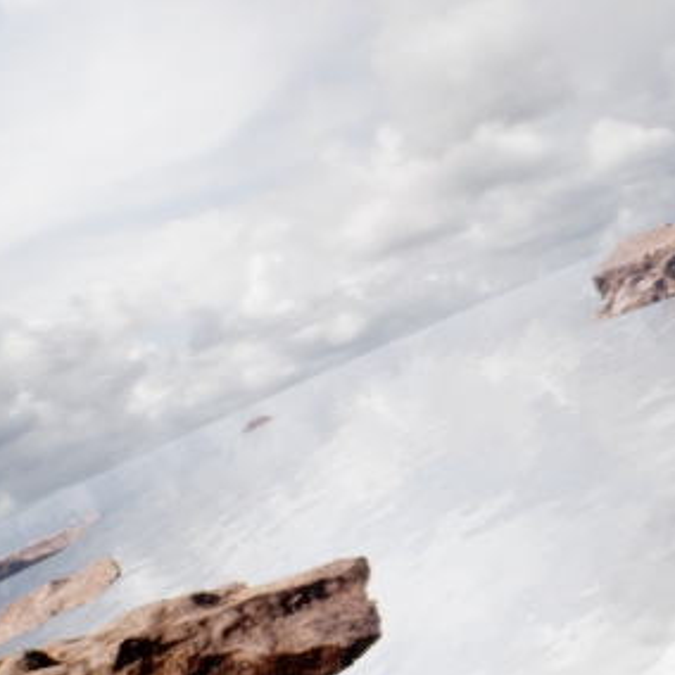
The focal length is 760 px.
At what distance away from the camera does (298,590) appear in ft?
266

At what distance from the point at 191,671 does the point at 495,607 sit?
1069 inches

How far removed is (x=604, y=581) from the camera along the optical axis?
57.9 m

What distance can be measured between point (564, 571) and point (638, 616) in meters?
12.7

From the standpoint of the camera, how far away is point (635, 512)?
67438 millimetres

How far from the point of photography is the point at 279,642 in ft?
226

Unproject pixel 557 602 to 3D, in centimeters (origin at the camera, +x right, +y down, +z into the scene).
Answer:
(1788, 2175, 5860)

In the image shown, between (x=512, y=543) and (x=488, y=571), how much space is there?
208 inches

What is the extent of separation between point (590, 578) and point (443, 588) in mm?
17477

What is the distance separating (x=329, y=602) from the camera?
79.8 metres

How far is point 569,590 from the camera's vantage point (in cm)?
5949

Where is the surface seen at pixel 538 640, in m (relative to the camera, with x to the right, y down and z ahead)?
(15.17, 23.08, 54.55)

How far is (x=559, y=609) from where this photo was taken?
57.3 m

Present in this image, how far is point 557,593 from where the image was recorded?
197 feet

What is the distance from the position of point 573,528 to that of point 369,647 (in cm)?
2223

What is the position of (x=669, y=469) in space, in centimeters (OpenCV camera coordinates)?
(3442, 1389, 7327)

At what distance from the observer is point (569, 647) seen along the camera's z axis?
51.5 metres
